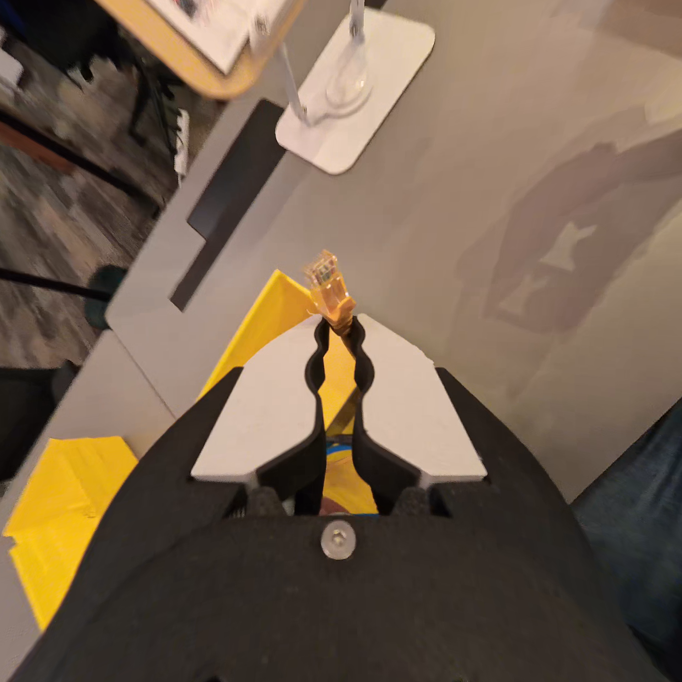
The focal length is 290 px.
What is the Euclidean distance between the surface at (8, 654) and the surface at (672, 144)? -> Approximately 1401mm.
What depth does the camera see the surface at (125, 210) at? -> I'd say 1750mm.
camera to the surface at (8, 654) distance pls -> Around 616mm.
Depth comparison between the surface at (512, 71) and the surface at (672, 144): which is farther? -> Looks like the surface at (512, 71).
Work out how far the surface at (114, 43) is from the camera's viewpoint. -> Its depth is about 1215mm.
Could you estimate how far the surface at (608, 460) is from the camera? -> About 277mm.
